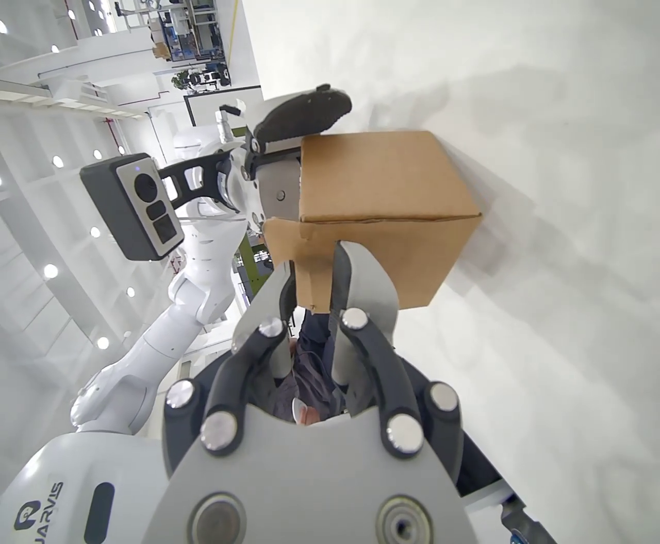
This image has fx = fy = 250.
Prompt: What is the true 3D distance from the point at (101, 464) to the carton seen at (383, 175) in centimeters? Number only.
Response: 48.1

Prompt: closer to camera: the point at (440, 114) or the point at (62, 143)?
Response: point at (440, 114)

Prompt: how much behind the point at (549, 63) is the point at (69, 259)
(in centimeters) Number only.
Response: 412.3

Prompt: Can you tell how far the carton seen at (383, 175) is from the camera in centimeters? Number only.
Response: 12.7

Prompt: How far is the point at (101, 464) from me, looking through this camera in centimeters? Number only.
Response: 28.8

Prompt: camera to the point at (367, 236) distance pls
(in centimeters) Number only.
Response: 11.7

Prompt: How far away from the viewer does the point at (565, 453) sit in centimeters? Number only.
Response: 11.7

